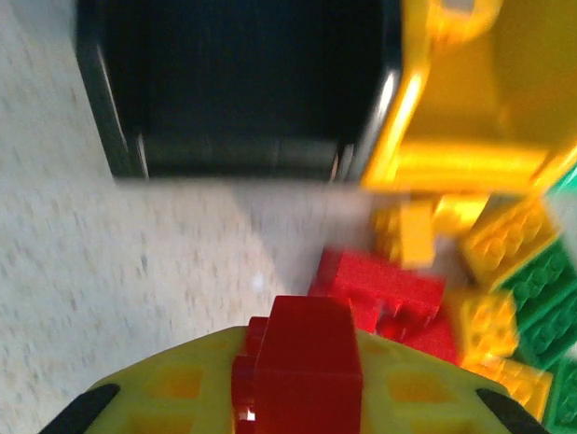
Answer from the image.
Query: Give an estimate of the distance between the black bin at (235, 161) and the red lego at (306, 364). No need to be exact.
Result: 12 centimetres.
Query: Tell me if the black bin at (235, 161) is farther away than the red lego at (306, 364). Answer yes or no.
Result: Yes.
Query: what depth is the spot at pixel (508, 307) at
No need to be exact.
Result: 20 centimetres.
